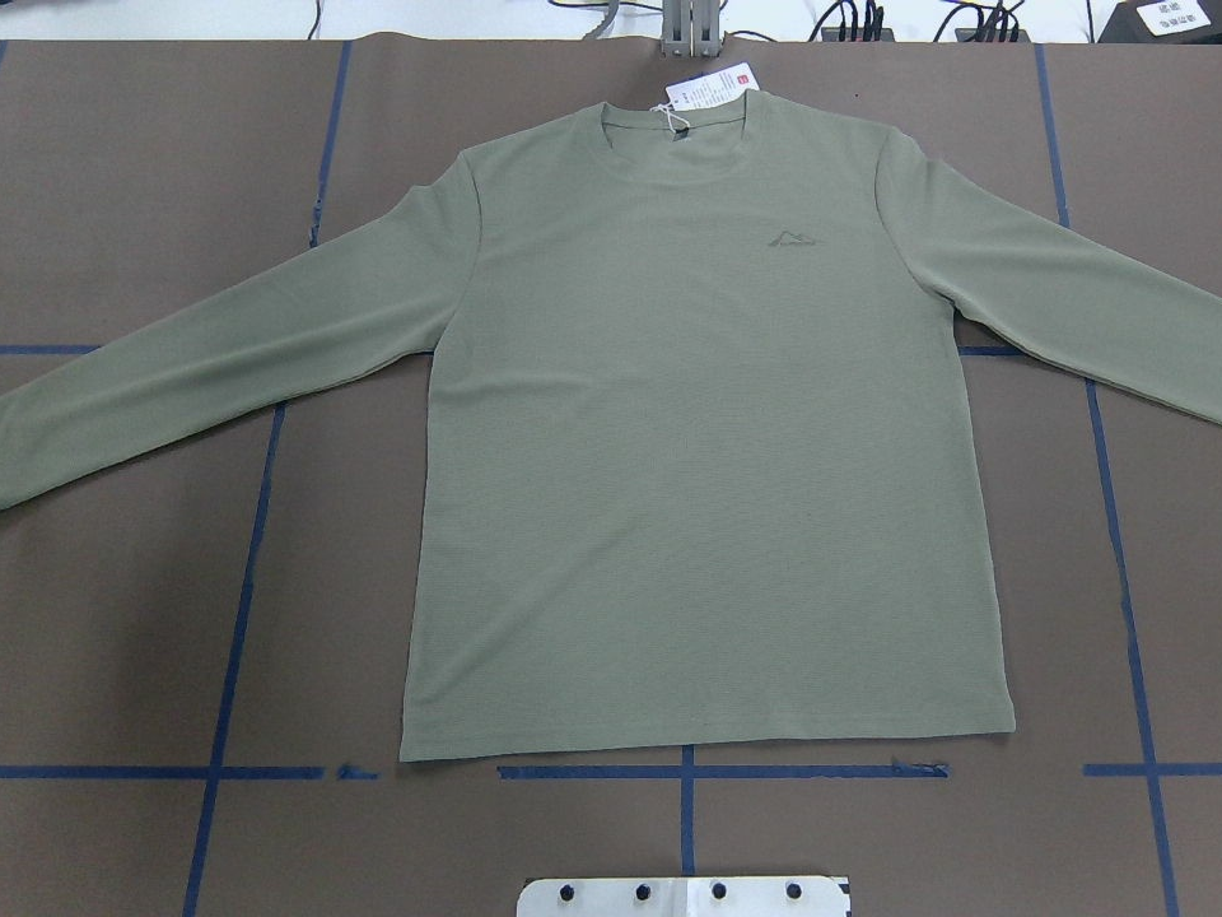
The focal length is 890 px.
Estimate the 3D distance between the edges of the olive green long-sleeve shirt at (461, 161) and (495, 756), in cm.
61.5
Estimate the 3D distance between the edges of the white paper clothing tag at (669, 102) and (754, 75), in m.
0.103
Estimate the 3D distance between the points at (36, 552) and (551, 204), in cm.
59.2
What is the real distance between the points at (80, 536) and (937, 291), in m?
0.852
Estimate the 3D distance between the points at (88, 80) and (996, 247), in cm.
103.8
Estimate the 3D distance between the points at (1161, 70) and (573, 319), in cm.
73.8
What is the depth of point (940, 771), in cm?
76.1
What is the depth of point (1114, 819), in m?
0.748
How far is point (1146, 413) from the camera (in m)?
0.878
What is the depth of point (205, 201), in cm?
95.5
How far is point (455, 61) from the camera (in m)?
1.028
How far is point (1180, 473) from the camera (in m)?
0.859
